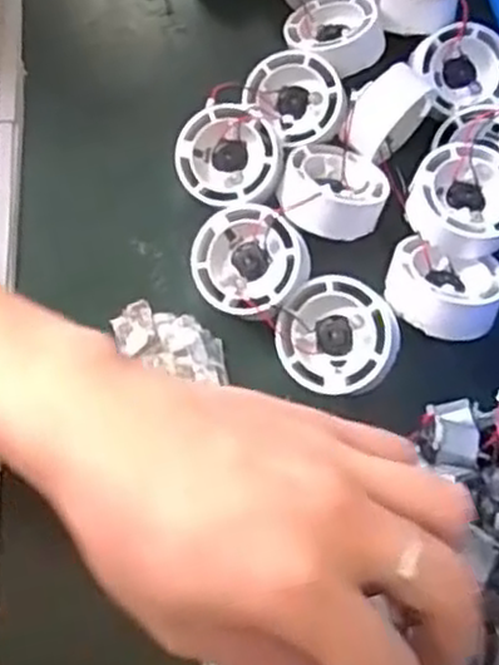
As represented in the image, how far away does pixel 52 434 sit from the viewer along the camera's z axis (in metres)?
0.271

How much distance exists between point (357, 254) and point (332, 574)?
0.732 feet

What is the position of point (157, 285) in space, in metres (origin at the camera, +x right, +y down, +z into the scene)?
(-0.048, -0.025, 0.438)

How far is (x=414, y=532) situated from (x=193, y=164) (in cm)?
24.0

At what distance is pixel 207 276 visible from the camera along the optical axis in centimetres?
42.3

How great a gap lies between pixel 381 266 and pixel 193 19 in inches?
7.96

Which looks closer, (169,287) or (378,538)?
(378,538)

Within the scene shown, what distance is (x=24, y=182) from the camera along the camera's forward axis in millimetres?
460

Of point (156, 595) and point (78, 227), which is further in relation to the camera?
point (78, 227)

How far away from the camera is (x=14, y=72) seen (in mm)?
469

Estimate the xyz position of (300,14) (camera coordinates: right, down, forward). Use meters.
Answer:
(0.031, -0.189, 0.486)

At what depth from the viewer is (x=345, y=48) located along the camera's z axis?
1.520 ft

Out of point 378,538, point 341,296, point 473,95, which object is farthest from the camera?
point 473,95

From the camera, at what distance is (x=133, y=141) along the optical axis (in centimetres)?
46.1

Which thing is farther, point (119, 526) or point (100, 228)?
point (100, 228)

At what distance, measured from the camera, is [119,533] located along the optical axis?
265mm

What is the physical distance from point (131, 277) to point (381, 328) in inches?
5.15

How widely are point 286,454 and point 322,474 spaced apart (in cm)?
1.2

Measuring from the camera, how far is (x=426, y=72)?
1.524 ft

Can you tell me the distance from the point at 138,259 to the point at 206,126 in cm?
8.0

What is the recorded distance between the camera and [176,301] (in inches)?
17.19

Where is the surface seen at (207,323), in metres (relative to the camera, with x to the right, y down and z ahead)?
(-0.022, -0.006, 0.436)

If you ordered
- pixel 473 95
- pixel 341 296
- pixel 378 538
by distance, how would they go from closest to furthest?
pixel 378 538
pixel 341 296
pixel 473 95
